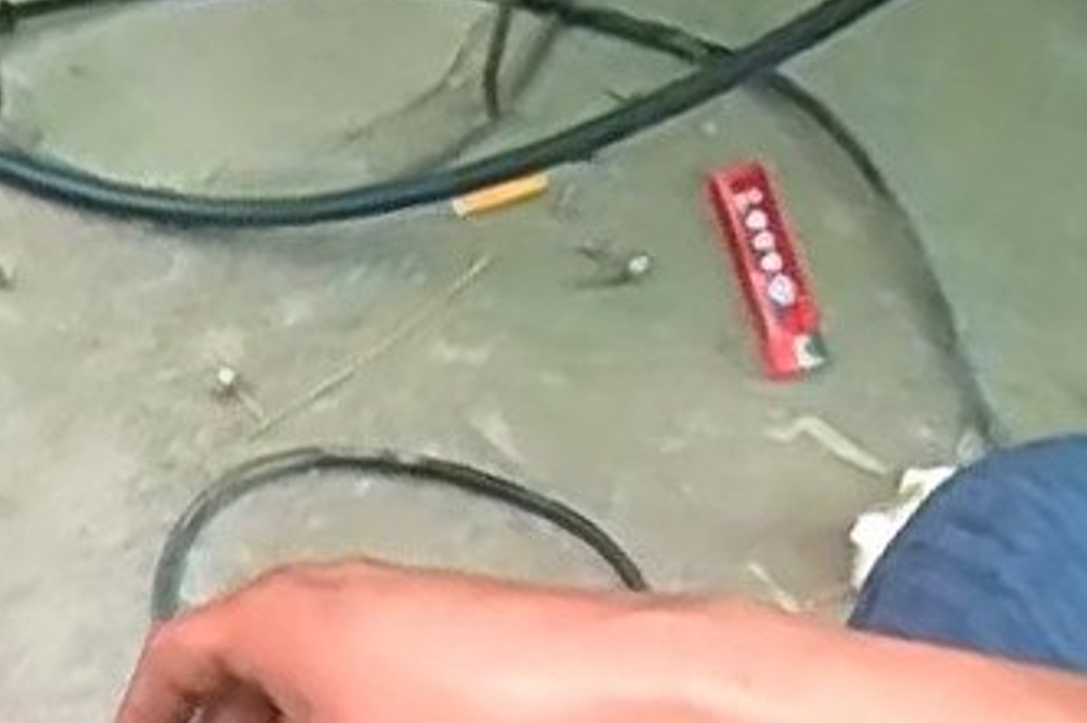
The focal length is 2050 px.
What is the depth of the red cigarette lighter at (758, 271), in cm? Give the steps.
Edges: (733, 164), (804, 376)
Actual size ~ 8.5 cm
Size in pixels = sqrt((804 - 733)**2 + (376 - 164)**2) = 224 px
Distance from the camera = focal length * actual size / size in pixels = 2050 * 8.5 / 224 = 77.8 cm
